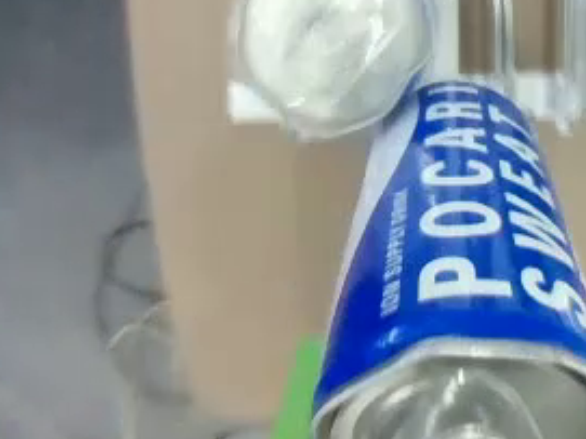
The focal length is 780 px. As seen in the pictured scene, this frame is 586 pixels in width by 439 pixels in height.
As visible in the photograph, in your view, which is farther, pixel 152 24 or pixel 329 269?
pixel 329 269

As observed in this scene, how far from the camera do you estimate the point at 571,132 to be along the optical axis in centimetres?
33.3

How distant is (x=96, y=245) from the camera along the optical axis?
1390mm

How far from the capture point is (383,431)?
0.108 m

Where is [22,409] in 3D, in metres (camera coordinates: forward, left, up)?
(1.543, 0.565, -0.398)

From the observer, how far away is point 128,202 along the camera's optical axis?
4.437 feet

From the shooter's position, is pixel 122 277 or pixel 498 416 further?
pixel 122 277

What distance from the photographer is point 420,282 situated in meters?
0.120

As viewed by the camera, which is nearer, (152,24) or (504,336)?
(504,336)

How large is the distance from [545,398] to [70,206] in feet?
4.407

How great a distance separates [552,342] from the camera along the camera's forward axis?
102 millimetres

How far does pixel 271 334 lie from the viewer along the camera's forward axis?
1.288ft

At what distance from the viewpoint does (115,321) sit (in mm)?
1433

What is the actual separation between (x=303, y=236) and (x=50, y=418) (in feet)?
4.378

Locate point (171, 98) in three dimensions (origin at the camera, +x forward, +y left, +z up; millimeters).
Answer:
(354, 56, 54)

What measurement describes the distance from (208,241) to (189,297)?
33mm

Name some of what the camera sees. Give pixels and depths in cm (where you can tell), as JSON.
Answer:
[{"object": "silver-topped can", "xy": [331, 29]}, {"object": "blue can", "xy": [468, 241], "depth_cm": 12.6}]

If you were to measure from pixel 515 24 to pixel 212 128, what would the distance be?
5.62 inches
